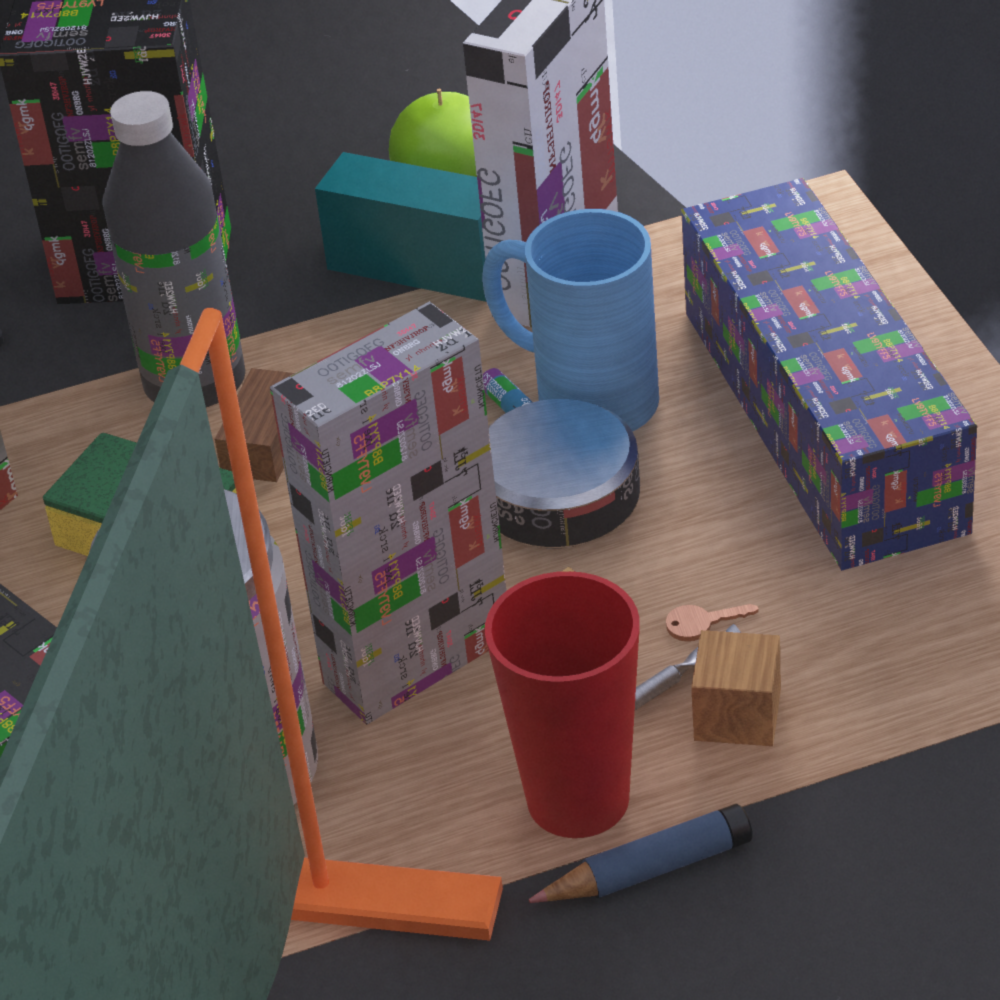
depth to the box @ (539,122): 1.5 meters
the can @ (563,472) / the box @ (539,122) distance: 0.2 meters
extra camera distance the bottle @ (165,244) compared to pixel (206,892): 0.4 meters
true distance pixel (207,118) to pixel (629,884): 0.6 meters
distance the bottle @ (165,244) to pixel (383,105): 0.3 meters
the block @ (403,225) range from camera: 1.6 meters
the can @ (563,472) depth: 1.4 meters
